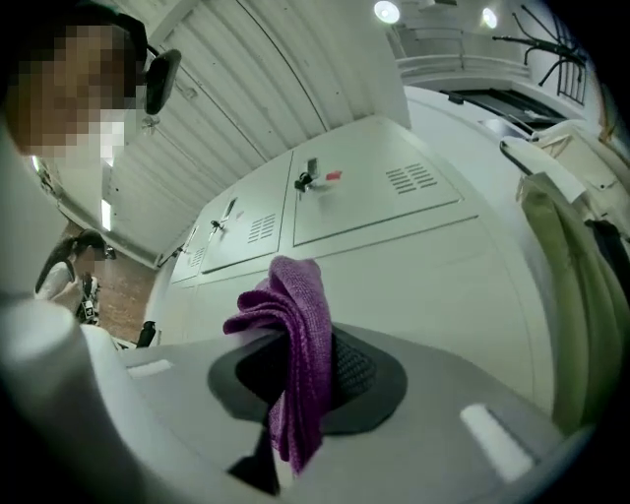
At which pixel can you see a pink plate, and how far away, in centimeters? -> Not visible.
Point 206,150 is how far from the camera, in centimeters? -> 128
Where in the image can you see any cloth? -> 300,336
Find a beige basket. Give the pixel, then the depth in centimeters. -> Not in frame.
